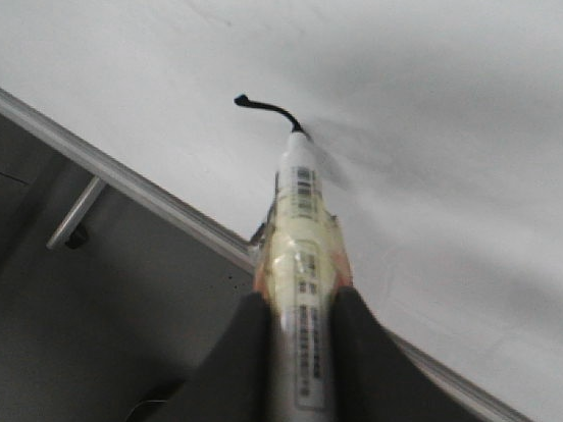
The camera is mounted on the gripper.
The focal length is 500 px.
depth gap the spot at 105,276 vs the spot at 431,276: 103 centimeters
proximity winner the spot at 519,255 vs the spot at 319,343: the spot at 319,343
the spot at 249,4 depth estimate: 15 centimeters
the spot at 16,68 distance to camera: 27 centimeters
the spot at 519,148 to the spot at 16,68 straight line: 25 centimeters
